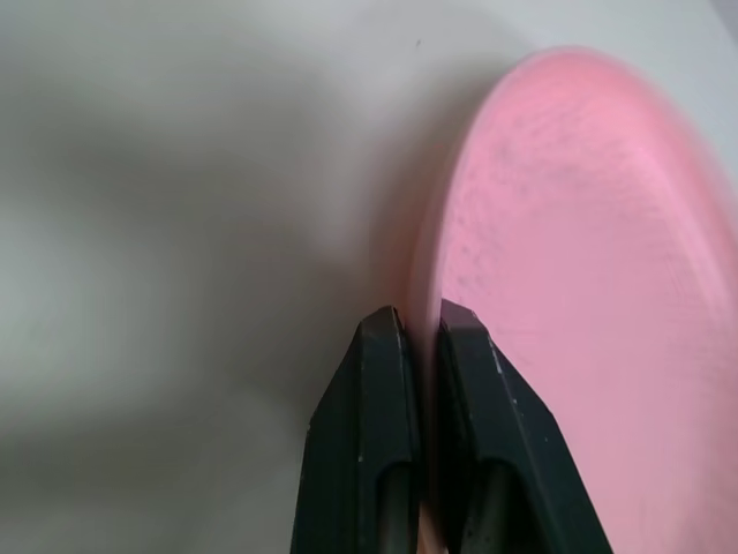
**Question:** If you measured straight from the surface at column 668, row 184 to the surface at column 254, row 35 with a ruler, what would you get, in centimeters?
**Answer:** I get 17.4 centimetres.

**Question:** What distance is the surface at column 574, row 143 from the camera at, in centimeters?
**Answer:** Around 15.5 centimetres.

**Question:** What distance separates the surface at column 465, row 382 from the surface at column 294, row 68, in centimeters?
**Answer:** Around 8.8 centimetres, point to point.

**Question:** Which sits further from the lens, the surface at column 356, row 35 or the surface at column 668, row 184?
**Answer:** I think the surface at column 668, row 184.

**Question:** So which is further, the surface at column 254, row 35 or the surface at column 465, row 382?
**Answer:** The surface at column 254, row 35, it's more distant.

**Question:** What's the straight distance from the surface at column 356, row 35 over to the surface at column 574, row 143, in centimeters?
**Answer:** Best guess: 8.2 centimetres.

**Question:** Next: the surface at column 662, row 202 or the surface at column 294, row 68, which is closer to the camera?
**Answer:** The surface at column 294, row 68 is closer to the camera.

